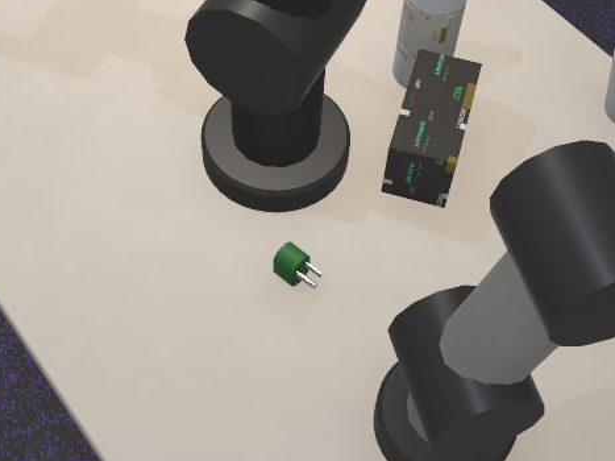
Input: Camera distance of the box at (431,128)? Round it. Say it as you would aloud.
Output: Ninety centimetres.
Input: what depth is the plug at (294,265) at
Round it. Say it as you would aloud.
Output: Eighty-five centimetres.
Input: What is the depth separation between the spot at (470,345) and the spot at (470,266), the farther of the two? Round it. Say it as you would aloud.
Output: Twenty-four centimetres.
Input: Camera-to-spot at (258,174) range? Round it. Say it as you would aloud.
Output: Ninety centimetres.
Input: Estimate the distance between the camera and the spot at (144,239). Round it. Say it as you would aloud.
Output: Ninety centimetres.
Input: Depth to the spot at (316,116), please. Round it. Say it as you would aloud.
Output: Eighty-eight centimetres.
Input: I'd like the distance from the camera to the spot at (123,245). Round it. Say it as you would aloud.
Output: Ninety centimetres.
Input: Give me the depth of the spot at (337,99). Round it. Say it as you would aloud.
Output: One hundred centimetres.
